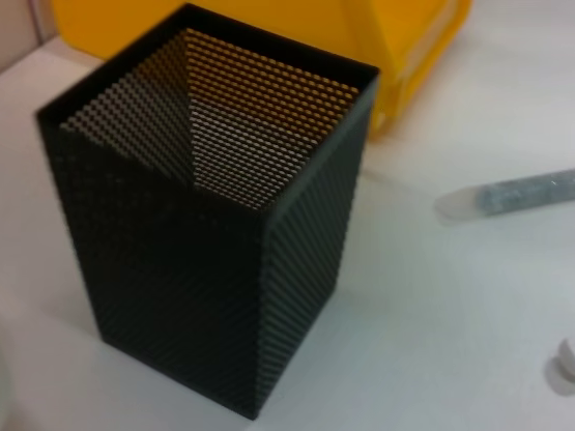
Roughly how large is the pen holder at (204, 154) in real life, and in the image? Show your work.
Physical size ≈ 12.6 cm
Edges: (133, 355), (246, 25)
Size in pixels = √((246 − 133)² + (355 − 25)²) = 349 px
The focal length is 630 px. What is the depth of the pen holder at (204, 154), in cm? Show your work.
Depth = focal length × physical size ÷ size in pixels = 630 × 12.6 ÷ 349 = 22.7 cm
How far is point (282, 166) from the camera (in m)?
0.233
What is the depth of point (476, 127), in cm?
34.2
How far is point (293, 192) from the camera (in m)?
0.158
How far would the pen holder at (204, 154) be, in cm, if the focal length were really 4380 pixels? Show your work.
Depth = focal length × physical size ÷ size in pixels = 4380 × 12.6 ÷ 349 = 158.1 cm
